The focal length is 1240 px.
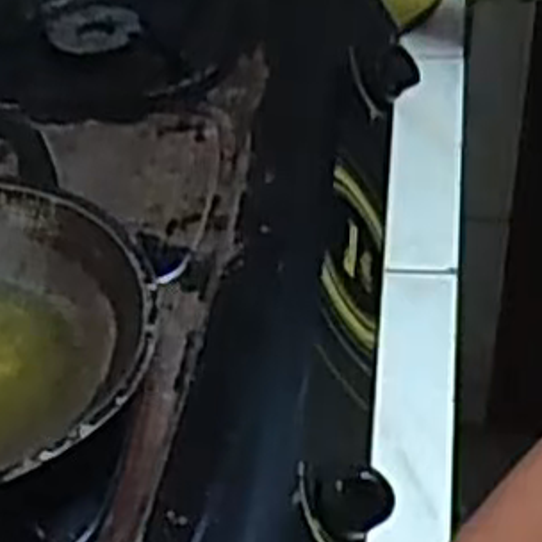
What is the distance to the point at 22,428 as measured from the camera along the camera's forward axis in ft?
1.977

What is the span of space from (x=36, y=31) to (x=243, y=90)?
18.1cm

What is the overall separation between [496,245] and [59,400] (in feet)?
3.464

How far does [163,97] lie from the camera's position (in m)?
0.855

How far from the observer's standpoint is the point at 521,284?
4.266 ft

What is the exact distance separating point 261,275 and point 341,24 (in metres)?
0.309

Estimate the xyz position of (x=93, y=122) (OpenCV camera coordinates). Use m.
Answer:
(-0.122, -0.102, 0.853)

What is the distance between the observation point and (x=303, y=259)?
2.509 feet

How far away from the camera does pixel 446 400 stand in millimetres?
820

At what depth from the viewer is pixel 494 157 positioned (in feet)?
4.993

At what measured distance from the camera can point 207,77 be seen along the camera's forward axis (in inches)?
34.39

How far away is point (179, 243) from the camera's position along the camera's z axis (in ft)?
2.463

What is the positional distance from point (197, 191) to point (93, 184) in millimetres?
66

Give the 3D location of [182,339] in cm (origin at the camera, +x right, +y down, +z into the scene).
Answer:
(-4.8, 3.8, 68.1)

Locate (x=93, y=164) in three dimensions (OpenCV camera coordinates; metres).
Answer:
(-0.114, -0.068, 0.797)

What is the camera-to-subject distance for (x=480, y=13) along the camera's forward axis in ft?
4.576
